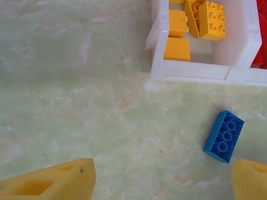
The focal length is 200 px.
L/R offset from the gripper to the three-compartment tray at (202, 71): Right: 4.9 cm.
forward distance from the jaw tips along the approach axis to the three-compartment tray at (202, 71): 17.3 cm.
